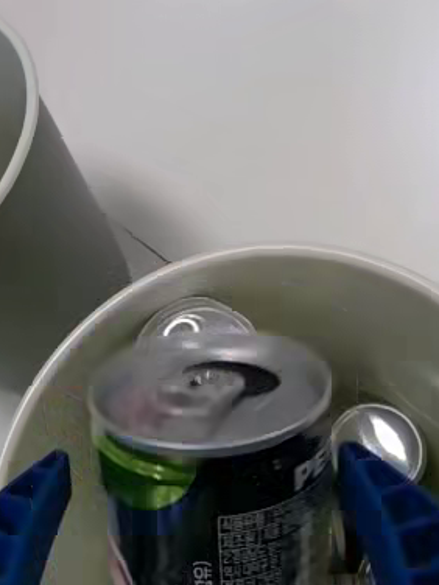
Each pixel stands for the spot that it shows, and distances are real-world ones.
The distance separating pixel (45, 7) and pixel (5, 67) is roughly 37 centimeters.
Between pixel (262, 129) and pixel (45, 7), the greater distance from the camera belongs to pixel (45, 7).
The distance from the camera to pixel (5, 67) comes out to 36 centimeters.
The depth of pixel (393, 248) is 48 centimeters.
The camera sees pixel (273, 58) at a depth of 58 centimeters.
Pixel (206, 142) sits 56 centimeters from the camera.
